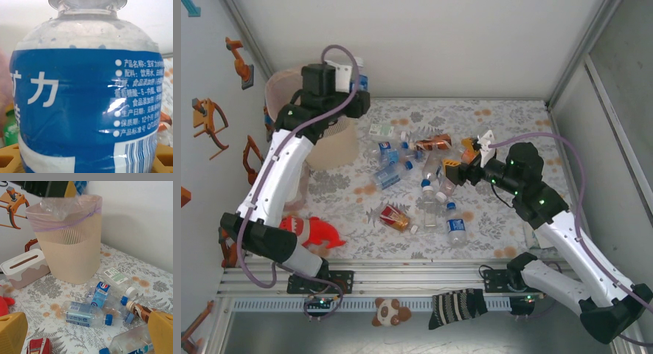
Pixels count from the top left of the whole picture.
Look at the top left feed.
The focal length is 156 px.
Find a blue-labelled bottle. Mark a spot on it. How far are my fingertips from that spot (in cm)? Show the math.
Where the fingertips would meet: pixel (84, 146), depth: about 9.3 cm
Blue-labelled bottle: pixel (83, 104), depth: about 5.1 cm
Forward = object depth - fingertip depth = 5.1 - 9.3 = -4.2 cm
Right of the fingertips: about -0.1 cm
Down from the fingertips: about -3.0 cm
Straight-line distance = sqrt(forward^2 + right^2 + down^2) = sqrt((-4.2)^2 + (-0.1)^2 + (-3.0)^2) = 5.2 cm
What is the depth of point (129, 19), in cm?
51.6
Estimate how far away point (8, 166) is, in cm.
6.2
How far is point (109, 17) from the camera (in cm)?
6.3
